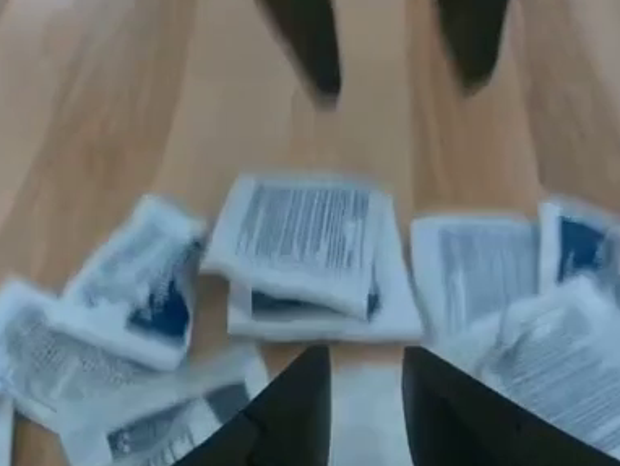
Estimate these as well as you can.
<question>Knock the white packet at pixel [473, 250] into the blue-printed packet at pixel [127, 301]: which way does the blue-printed packet at pixel [127, 301] go on camera, right or left? Format: JSON</question>
<answer>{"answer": "left"}</answer>
<question>Using column numbers that increase to the right, is the column of the blue-printed packet at pixel [127, 301] the bigger number compared with the white packet at pixel [473, 250]? Format: JSON</question>
<answer>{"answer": "no"}</answer>
